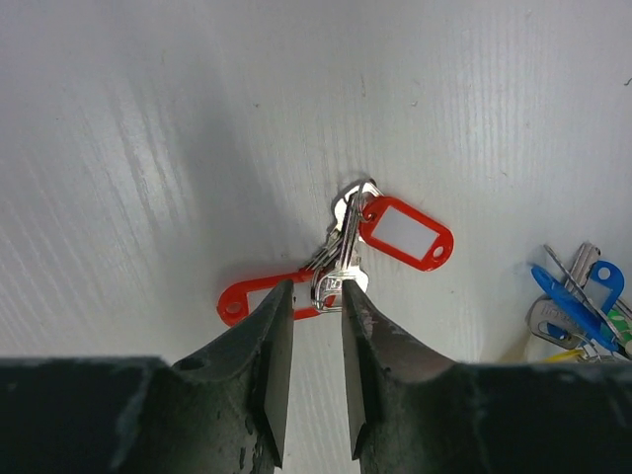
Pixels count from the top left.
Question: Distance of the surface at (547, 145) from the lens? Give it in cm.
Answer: 16.4 cm

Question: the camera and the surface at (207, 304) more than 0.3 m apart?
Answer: No

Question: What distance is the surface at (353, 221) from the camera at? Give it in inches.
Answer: 6.0 in

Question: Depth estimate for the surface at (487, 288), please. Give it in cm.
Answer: 18.5 cm

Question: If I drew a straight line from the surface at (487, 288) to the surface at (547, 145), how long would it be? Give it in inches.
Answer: 2.8 in

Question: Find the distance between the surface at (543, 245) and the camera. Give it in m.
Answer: 0.184 m

